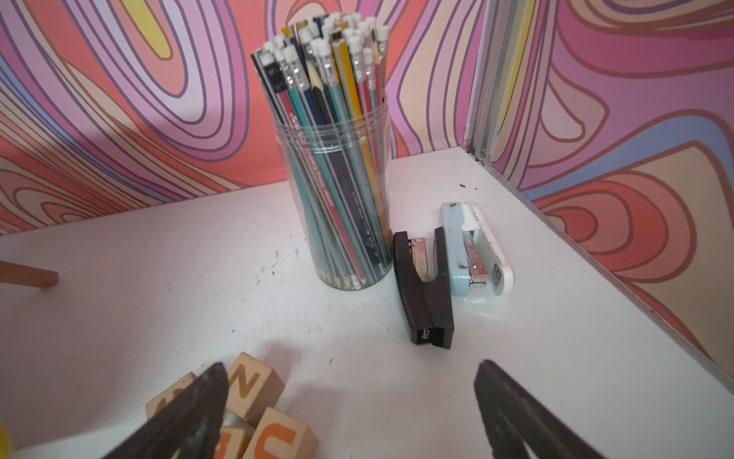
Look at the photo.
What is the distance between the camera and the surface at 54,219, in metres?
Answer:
0.427
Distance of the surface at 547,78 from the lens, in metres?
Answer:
0.323
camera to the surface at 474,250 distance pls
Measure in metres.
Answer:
0.243
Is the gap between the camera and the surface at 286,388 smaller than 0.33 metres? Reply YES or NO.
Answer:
YES
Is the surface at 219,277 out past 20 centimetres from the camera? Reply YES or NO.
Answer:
YES
